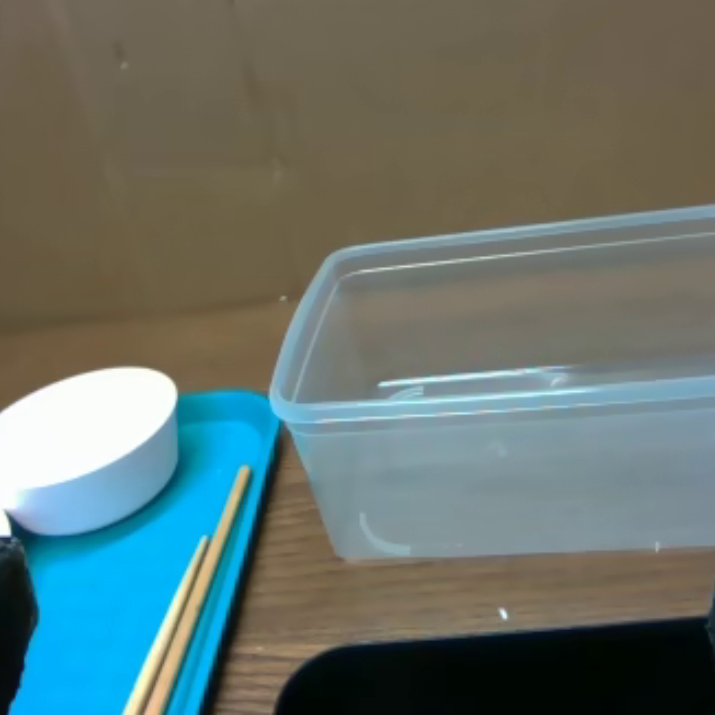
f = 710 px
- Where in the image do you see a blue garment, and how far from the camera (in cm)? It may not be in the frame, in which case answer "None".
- None
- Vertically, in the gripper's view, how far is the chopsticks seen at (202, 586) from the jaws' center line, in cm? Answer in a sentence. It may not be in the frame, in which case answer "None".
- Looking through the wrist camera, the vertical separation between the gripper's forward line and the chopsticks seen at (202, 586) is 18.6 cm down.
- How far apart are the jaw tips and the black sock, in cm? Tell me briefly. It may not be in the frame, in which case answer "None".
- None
